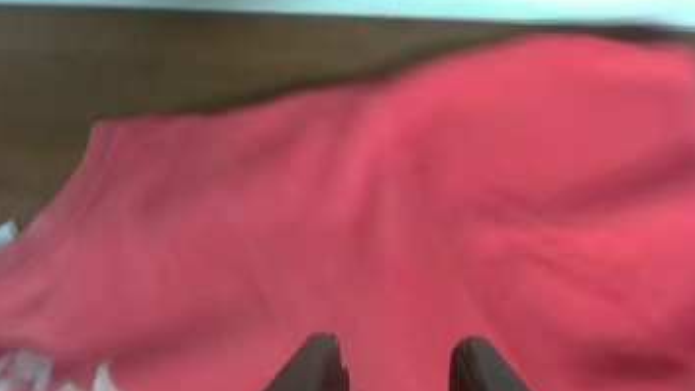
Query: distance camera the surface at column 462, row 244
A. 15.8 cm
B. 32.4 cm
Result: B. 32.4 cm
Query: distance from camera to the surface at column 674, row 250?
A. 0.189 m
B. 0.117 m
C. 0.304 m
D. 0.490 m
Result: C. 0.304 m
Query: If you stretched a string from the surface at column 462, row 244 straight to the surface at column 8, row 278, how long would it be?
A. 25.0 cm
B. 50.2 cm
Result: A. 25.0 cm
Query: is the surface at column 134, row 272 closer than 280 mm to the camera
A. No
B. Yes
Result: A. No
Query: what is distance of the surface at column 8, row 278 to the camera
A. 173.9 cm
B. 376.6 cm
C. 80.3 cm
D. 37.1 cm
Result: D. 37.1 cm
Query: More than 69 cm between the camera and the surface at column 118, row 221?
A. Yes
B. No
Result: B. No
